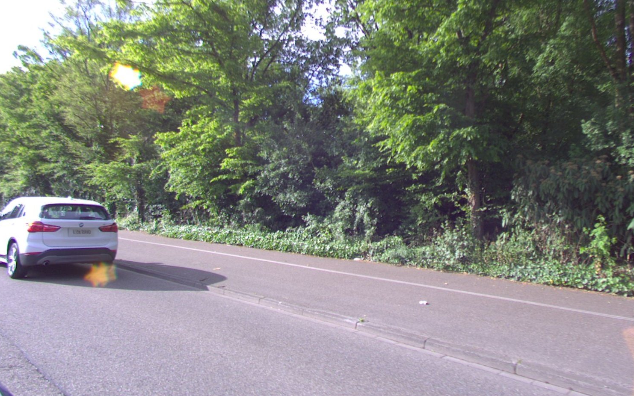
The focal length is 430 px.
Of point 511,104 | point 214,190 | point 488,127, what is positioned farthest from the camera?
point 214,190

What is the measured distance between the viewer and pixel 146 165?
70.3 ft

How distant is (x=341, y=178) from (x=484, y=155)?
4.01 metres

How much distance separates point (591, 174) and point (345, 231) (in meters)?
6.12

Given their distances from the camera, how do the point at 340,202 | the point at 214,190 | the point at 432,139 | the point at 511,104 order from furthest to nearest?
the point at 214,190
the point at 340,202
the point at 511,104
the point at 432,139

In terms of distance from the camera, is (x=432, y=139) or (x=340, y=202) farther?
(x=340, y=202)

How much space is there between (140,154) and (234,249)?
10.6 m

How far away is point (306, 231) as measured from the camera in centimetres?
1472

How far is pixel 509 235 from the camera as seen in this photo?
11.3 m

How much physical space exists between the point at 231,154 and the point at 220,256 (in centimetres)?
591

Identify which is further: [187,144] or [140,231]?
[187,144]

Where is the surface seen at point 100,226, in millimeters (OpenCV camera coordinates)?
(-3787, 489, 7718)

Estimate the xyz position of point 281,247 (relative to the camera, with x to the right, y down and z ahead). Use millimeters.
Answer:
(-1026, 1418, 12579)

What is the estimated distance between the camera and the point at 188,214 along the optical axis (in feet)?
63.6

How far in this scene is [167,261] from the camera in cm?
1153

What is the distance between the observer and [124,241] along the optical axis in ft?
26.4

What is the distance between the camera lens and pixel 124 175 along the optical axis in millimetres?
20940

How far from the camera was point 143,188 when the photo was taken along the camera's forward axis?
2101 cm

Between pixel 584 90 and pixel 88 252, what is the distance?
41.8ft

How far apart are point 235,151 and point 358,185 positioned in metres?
5.05

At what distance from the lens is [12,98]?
110 ft

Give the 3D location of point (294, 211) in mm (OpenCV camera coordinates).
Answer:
(-777, 452, 14846)

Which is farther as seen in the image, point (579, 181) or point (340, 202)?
point (340, 202)
